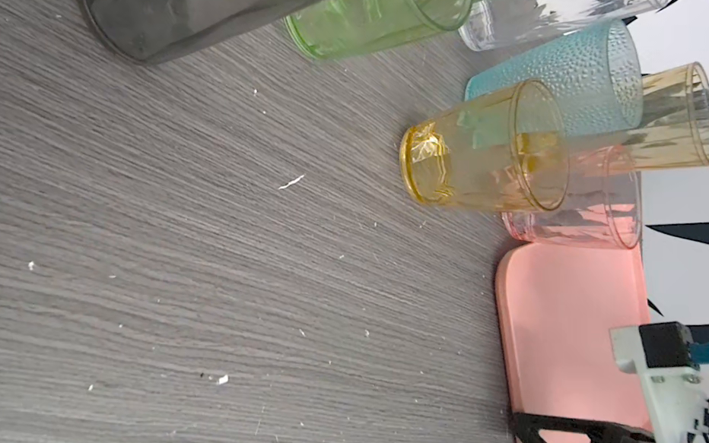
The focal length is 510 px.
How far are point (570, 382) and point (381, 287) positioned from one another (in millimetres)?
275

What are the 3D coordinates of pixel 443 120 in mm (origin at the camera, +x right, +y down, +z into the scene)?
(58, -67, 378)

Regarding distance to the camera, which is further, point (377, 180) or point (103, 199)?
point (377, 180)

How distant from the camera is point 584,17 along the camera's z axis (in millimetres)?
438

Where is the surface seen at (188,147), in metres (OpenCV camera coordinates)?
(-0.088, -0.037, 0.257)

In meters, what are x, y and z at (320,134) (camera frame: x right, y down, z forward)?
(-0.024, -0.054, 0.337)

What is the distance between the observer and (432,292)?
1.392 feet

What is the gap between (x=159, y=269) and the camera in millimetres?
241

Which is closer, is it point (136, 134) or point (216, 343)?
point (136, 134)

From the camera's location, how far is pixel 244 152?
0.939 ft

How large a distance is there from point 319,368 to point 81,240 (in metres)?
0.17

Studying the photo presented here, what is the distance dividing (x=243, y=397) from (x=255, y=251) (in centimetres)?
7.5

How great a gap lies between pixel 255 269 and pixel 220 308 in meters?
0.03

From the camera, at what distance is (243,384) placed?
276mm

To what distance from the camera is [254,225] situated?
288 mm

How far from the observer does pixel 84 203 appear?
214 millimetres

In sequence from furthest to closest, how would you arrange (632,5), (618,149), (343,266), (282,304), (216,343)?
(618,149), (632,5), (343,266), (282,304), (216,343)

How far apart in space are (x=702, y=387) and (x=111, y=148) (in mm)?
441

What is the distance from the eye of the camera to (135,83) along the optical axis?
9.29 inches

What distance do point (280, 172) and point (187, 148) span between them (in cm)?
6.6

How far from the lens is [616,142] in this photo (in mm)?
453

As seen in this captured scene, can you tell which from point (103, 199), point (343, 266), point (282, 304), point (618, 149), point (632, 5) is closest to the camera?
point (103, 199)

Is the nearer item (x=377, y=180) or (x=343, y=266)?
(x=343, y=266)
